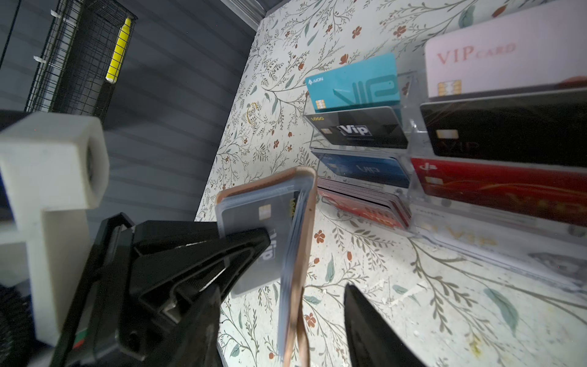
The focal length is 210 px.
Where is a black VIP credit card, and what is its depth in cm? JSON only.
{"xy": [363, 126], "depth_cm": 17.8}
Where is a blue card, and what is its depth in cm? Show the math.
Position in the image: (367, 168)
Edges: (317, 157), (406, 174)
Apparent span = √((406 - 317)² + (174 - 157)²) = 91 px
Physical span ≈ 8.8 cm
Depth = focal length · physical span / apparent span = 210 · 8.8 / 91 = 20.3 cm
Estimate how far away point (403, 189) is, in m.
0.192
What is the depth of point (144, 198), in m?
0.600
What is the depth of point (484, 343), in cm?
15.0
